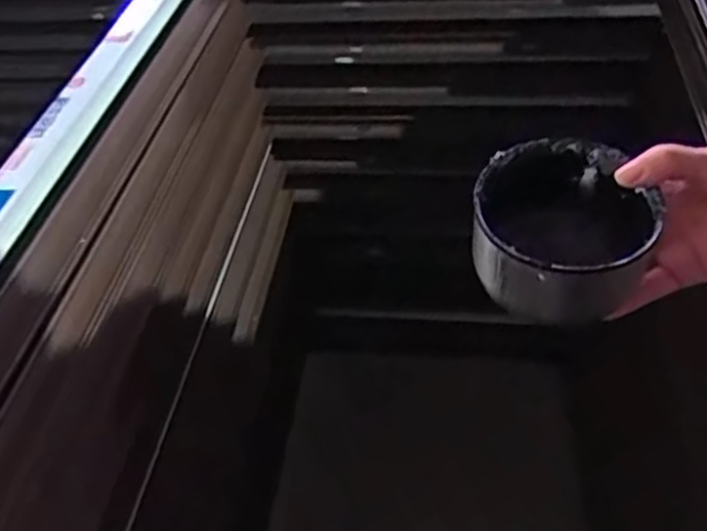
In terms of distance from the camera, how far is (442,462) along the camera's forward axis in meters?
1.531

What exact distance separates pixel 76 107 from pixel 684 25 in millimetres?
711

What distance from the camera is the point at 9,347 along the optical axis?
520 mm

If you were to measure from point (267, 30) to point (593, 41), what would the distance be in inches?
17.86

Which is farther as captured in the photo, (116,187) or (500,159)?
(116,187)

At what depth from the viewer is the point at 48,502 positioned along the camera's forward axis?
603mm

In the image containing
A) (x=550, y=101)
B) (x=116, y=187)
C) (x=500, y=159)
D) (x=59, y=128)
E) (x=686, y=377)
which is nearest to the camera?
(x=500, y=159)

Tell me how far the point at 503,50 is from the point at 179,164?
479 mm

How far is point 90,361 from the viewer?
62.6 cm

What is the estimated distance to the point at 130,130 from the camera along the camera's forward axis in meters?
0.701

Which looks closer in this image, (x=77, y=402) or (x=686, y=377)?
(x=77, y=402)

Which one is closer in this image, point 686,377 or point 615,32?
point 615,32

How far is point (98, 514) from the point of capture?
669 millimetres

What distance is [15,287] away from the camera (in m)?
0.521

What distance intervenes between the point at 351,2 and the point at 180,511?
0.948 metres

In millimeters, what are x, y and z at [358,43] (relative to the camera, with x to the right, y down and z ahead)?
(8, -323, 1070)

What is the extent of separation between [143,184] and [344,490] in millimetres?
947

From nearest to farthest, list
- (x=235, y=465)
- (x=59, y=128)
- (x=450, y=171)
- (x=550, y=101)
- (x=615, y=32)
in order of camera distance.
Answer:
(x=59, y=128), (x=615, y=32), (x=550, y=101), (x=450, y=171), (x=235, y=465)

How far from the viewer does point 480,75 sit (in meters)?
1.052

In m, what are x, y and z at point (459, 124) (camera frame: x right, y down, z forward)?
(0.165, -0.220, 1.149)

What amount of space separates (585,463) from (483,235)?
126.8cm

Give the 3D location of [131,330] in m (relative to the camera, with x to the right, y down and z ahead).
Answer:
(-0.205, 0.060, 0.680)

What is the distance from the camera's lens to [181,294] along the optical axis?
2.735 feet
